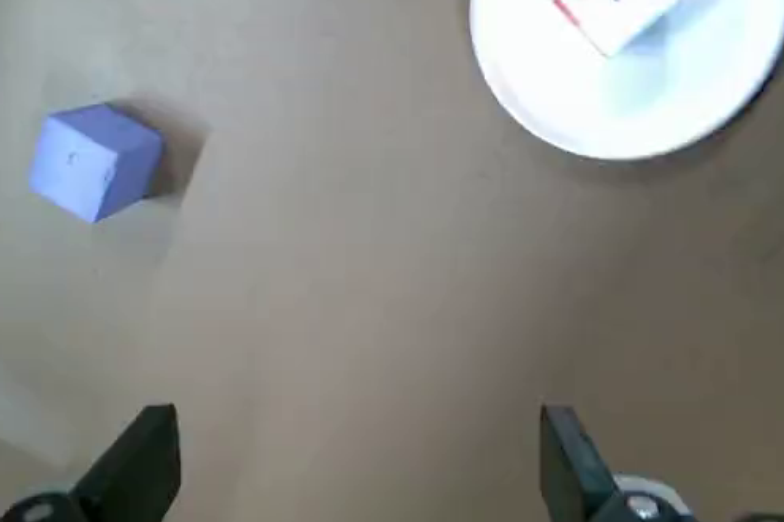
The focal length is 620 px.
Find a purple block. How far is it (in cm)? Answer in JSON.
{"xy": [95, 160], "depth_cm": 42.7}
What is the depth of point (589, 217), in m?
0.43
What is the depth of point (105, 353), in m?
0.55
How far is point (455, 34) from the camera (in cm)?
41.5
